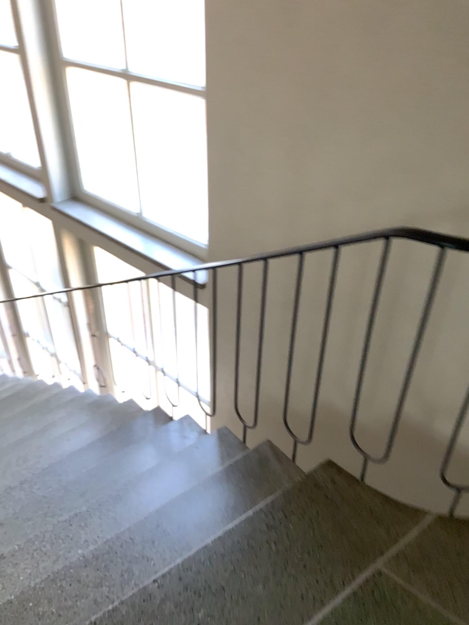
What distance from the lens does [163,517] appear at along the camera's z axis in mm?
1851

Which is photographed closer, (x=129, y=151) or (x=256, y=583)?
(x=256, y=583)

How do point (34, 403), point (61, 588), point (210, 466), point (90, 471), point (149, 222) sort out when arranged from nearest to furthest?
point (61, 588) < point (210, 466) < point (90, 471) < point (149, 222) < point (34, 403)

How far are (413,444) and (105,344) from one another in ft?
7.31

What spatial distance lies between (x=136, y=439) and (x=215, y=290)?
33.8 inches

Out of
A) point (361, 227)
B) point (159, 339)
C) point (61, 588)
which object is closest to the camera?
point (61, 588)

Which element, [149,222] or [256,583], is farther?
[149,222]

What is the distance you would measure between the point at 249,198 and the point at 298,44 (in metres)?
0.65

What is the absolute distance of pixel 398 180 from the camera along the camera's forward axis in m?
1.75

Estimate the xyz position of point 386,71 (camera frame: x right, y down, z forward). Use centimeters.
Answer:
(48, -73, 163)

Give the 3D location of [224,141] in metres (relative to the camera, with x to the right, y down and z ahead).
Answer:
(-0.04, -0.70, 2.23)

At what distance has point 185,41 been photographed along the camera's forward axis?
8.09 ft

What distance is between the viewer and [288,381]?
2584 millimetres

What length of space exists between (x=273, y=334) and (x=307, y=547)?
113cm

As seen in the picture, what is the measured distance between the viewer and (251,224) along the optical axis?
2324 mm

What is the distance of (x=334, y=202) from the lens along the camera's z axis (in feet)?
6.46

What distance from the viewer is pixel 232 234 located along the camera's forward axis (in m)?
2.44

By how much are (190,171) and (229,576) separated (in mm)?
2006

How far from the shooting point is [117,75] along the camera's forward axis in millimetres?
2904

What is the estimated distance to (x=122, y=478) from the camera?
2.26m

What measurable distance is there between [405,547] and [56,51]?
323cm

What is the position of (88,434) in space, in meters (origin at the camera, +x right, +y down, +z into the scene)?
(-0.81, 0.72, 2.91)

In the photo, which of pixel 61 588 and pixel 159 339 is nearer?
pixel 61 588
